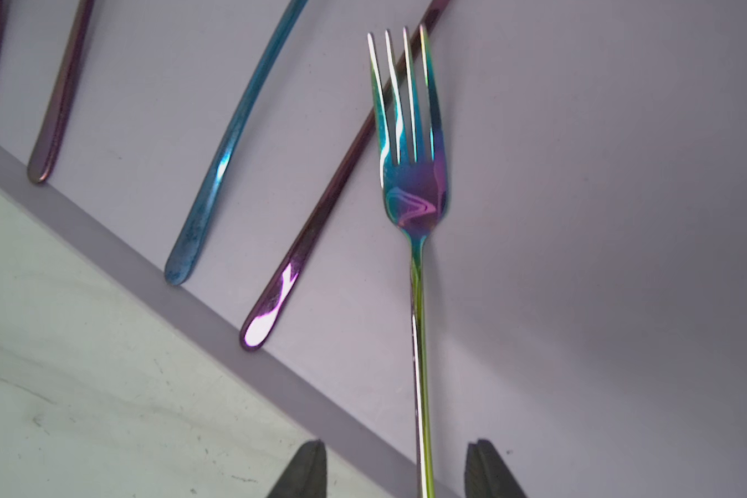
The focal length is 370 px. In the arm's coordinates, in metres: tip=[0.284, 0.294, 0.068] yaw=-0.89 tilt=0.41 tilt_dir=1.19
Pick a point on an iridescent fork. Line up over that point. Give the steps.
Iridescent fork: at (420, 319)
Spot straight below the gripper: (427, 380)
Error right in the picture ≈ -0.003 m
Error up in the picture ≈ 0.022 m
Picture right, in the arm's axes = (cos(yaw), sin(yaw)) = (cos(-0.89), sin(-0.89)) = (0.629, -0.777)
Picture up, in the arm's axes = (-sin(yaw), cos(yaw)) = (0.777, 0.629)
Move = error right × picture right + error up × picture up = -0.003 × (0.629, -0.777) + 0.022 × (0.777, 0.629) = (0.015, 0.016) m
New position = tip + move = (0.284, 0.294) + (0.015, 0.016) = (0.299, 0.310) m
Length of the move = √(0.015² + 0.016²) = 0.022 m
Lined up to begin with (within 0.02 m)? 0.022 ≥ 0.02, so no
